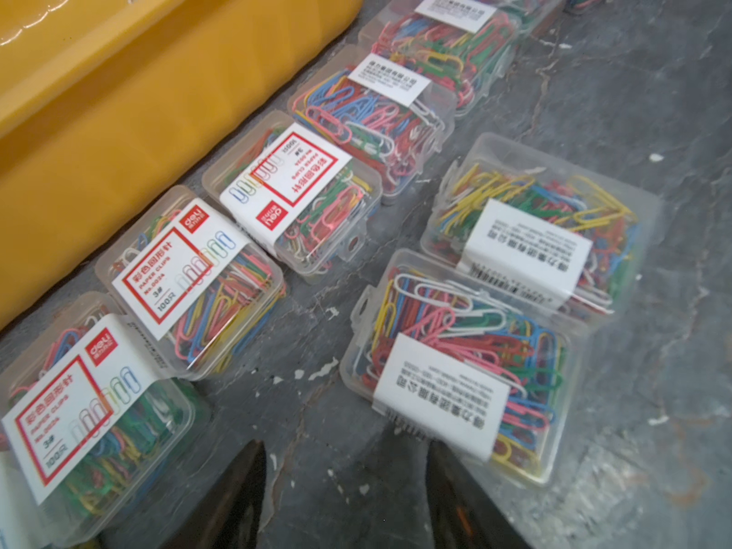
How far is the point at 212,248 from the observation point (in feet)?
0.388

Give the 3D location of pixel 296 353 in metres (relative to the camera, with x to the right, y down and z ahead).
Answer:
(-0.029, 0.031, 0.127)

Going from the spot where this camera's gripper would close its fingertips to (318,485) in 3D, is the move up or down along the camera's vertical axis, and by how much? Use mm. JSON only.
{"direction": "down", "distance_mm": 20}

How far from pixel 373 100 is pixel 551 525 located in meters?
0.165

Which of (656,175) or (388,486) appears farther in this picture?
(656,175)

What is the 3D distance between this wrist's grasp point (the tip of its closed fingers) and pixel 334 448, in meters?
0.021

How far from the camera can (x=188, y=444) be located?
4.45 inches

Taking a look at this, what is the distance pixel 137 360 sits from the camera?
10.4 centimetres

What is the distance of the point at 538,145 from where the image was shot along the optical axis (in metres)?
0.154

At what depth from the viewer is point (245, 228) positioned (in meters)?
0.126

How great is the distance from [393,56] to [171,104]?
10.5cm

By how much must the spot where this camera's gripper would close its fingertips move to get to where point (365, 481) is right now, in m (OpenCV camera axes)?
(0.005, 0.017, 0.014)

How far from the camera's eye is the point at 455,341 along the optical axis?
103 mm

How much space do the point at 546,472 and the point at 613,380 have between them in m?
0.041

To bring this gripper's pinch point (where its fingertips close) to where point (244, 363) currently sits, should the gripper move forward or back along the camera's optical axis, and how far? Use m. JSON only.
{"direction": "forward", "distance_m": 0.032}

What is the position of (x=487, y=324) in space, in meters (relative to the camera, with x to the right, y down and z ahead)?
(0.041, 0.016, 0.107)

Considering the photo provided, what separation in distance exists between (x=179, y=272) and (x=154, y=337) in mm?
24

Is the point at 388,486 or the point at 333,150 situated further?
the point at 333,150

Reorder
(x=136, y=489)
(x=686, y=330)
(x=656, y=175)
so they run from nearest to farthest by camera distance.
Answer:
(x=136, y=489) < (x=686, y=330) < (x=656, y=175)

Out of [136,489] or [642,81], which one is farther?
[642,81]

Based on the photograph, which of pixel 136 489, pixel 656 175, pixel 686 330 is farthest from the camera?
pixel 656 175

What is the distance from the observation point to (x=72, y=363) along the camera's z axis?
0.105m

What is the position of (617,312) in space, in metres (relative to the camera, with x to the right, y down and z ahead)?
(0.095, 0.014, 0.122)

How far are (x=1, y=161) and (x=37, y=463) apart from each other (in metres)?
0.096

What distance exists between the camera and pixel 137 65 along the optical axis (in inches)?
4.37

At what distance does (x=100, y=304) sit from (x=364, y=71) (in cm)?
15.0

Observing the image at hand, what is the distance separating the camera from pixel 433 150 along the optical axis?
0.478 feet
